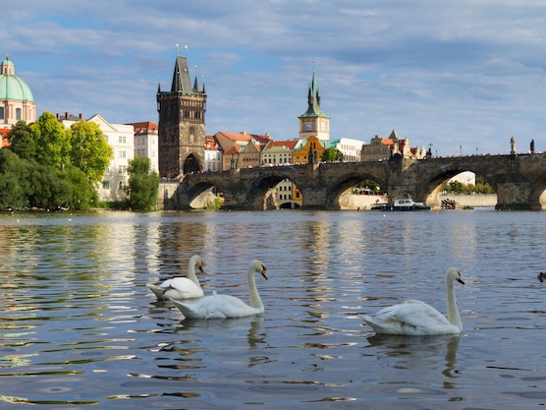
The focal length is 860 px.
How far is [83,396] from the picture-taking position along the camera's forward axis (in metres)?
7.06

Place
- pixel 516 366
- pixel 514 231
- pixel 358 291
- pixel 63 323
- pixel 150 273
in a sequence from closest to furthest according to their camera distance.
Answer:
pixel 516 366 → pixel 63 323 → pixel 358 291 → pixel 150 273 → pixel 514 231

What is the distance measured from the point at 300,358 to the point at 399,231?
3357 cm

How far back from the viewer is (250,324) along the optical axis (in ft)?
35.0

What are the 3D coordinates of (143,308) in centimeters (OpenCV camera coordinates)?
(-187, 150, 1253)

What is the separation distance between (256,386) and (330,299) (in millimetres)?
6248

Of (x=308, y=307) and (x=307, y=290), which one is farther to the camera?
(x=307, y=290)

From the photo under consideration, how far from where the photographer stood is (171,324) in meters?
10.8

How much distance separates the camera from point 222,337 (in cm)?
979

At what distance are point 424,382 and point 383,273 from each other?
10.6 m

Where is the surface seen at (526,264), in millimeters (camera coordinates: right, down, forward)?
(6001, 1416, 20458)

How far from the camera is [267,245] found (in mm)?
29578

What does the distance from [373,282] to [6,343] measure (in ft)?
27.3

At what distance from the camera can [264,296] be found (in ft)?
45.6

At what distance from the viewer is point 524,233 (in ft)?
127

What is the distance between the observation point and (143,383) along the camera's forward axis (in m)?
7.52

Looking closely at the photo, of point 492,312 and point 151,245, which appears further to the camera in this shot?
point 151,245

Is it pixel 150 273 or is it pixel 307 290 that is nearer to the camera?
pixel 307 290

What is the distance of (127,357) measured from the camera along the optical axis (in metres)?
8.69

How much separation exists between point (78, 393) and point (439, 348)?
390cm

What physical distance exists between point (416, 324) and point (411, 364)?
1.14 metres

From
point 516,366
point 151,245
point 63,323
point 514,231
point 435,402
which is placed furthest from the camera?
point 514,231

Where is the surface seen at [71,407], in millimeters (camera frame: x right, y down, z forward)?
(-1573, 1577, 6733)
